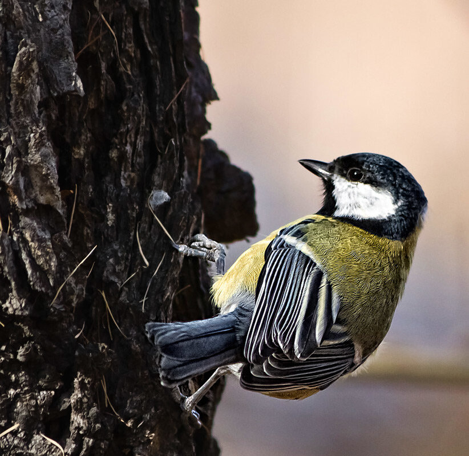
<question>Estimate the distance from the camera to the bird.
A: 15.8 centimetres
B: 5.8 centimetres
C: 26.2 centimetres
D: 9.6 centimetres</question>
<answer>C</answer>
<question>farther from camera: the surface at 14,155 than the surface at 159,124?
A: Yes
B: No</question>
<answer>B</answer>
<question>how far away is the bird seen at 305,287 from the surface at 5,163
A: 5.7 centimetres
B: 10.4 centimetres
C: 19.2 centimetres
D: 3.1 centimetres</question>
<answer>B</answer>
<question>How far is the surface at 159,124 to the surface at 218,269?
A: 6.6 centimetres
B: 3.6 centimetres</question>
<answer>A</answer>
<question>farther from camera: the surface at 5,163 than the surface at 218,269?
A: No
B: Yes</question>
<answer>A</answer>
